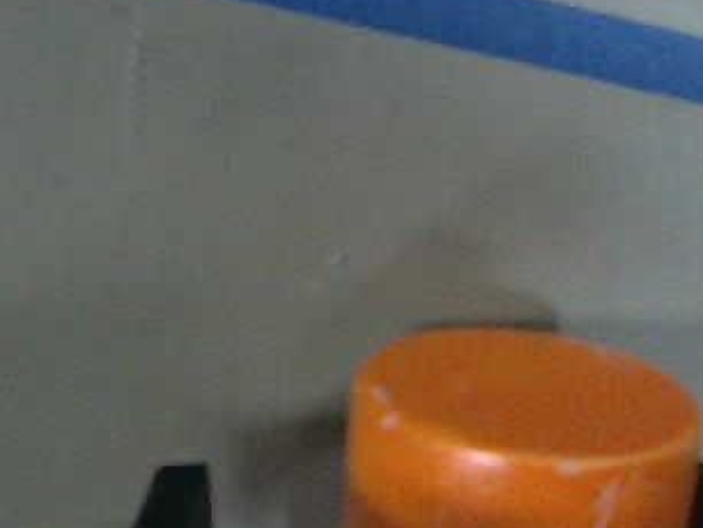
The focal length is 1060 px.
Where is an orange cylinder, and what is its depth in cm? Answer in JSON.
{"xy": [522, 462], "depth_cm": 12.3}
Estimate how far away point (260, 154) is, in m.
0.154
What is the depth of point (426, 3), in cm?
15.6
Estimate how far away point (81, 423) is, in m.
0.154
